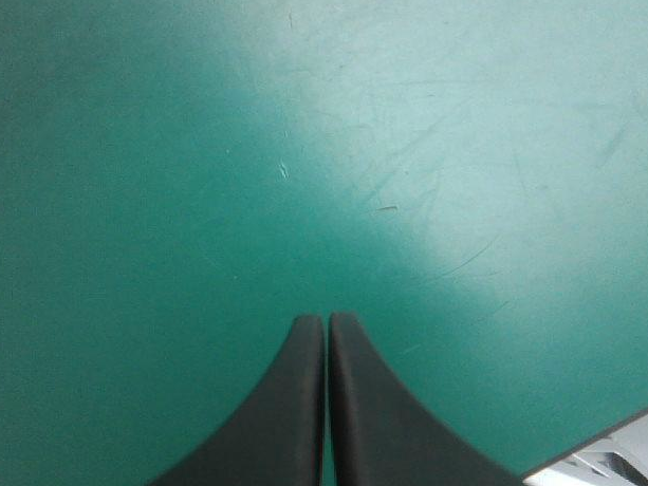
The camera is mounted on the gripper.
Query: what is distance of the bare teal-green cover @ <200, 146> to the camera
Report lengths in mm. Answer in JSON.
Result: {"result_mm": 237}
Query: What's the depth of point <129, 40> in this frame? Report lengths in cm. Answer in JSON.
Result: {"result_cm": 24.1}
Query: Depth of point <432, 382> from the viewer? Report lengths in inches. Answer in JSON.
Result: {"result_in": 8.9}
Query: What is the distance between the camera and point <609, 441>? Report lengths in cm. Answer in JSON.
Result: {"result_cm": 22.6}
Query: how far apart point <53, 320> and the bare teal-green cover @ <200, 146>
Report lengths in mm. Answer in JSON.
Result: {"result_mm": 106}
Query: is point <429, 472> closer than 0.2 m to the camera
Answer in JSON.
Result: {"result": true}
